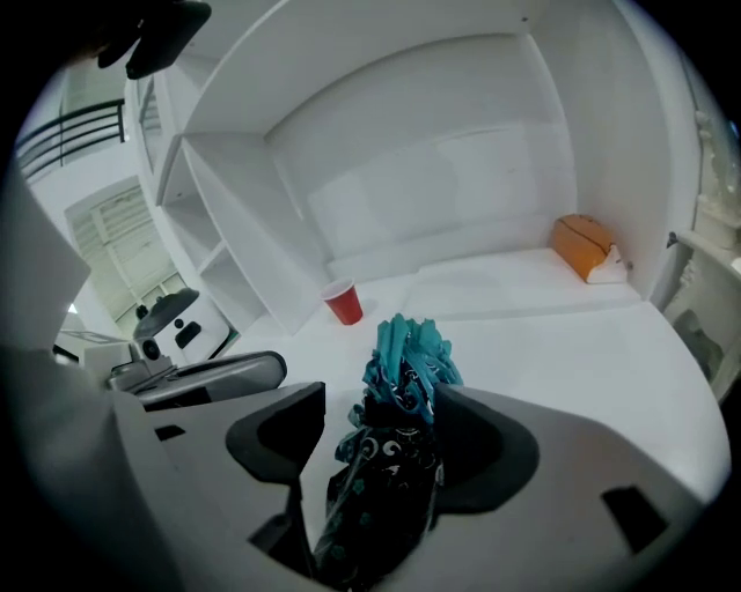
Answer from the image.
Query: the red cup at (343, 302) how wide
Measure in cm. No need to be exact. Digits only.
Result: 6
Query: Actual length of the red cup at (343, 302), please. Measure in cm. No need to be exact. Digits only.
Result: 10
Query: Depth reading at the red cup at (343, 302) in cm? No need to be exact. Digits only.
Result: 33
